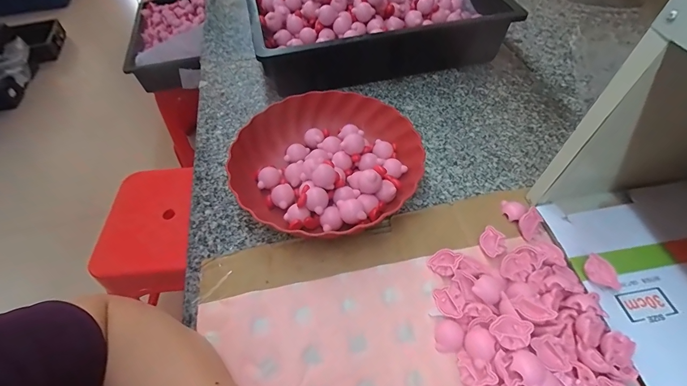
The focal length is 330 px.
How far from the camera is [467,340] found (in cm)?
30.5

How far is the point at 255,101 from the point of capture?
0.555 metres

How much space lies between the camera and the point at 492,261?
358 millimetres

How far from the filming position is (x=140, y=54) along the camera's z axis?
0.881 meters

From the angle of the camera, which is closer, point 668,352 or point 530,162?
point 668,352

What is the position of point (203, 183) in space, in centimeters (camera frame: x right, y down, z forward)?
(-19.2, -1.3, 44.6)

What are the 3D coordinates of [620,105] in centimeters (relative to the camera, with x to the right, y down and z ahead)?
(23.5, -7.4, 27.8)

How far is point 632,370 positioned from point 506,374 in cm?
11.8

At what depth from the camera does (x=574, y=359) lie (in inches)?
11.24

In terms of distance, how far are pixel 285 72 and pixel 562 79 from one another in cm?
47.1

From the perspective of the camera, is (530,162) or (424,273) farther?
(530,162)

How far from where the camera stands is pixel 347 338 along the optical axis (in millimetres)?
319

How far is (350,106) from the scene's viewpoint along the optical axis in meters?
0.488

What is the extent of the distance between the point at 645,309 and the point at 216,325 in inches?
16.61

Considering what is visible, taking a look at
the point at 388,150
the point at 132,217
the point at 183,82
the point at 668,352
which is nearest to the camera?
the point at 668,352

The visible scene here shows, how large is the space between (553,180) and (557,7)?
57.2 centimetres

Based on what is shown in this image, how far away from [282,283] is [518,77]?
52.7 centimetres

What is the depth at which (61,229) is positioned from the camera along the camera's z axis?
53.35 inches

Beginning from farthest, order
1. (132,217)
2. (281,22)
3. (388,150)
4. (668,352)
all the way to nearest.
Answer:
(132,217) > (281,22) > (388,150) > (668,352)

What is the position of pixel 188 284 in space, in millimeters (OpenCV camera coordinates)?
(-171, 101, 361)

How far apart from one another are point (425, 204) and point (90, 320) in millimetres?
359

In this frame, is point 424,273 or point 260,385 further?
point 424,273

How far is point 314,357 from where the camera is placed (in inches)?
12.17
